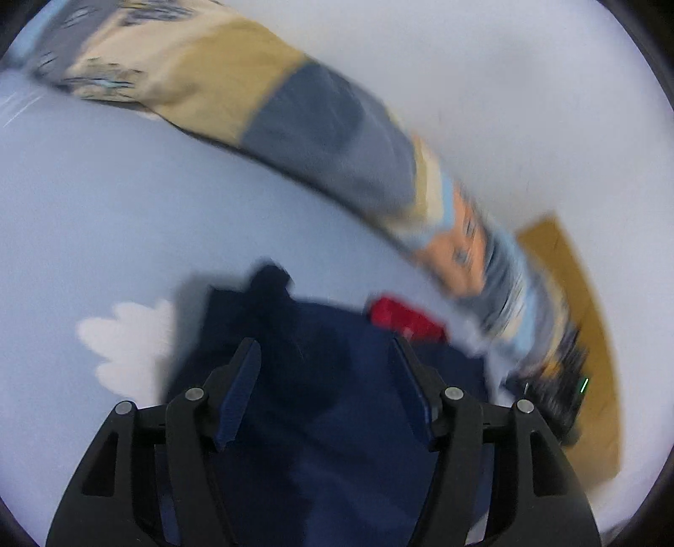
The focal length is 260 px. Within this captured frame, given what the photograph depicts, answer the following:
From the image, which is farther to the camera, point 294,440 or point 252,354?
point 294,440

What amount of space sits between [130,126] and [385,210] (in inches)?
13.74

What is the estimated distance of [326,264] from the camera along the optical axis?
30.5 centimetres

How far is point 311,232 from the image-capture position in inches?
12.39

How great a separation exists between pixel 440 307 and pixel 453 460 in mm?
443

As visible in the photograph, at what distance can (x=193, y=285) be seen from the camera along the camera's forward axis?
0.196m

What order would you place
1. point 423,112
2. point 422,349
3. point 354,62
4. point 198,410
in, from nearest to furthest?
point 198,410 → point 422,349 → point 354,62 → point 423,112

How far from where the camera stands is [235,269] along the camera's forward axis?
0.228m

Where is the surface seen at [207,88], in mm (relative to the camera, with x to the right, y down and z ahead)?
(-126, -203, 206)

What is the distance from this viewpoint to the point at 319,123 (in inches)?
9.99

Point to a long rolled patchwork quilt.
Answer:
(316, 126)

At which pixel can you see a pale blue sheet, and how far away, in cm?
[105,211], 16.4 cm

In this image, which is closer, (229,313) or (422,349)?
(229,313)

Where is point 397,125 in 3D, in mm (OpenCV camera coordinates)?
(120, -245, 362)

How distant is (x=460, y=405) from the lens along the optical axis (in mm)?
67

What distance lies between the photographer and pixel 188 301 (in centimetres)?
18.8

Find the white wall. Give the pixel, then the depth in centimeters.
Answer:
(484, 84), 52.9 centimeters

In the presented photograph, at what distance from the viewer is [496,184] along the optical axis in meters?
0.854

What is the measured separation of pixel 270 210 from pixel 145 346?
19.8 centimetres

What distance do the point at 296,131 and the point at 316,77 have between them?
88 millimetres

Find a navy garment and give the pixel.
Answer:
(320, 379)
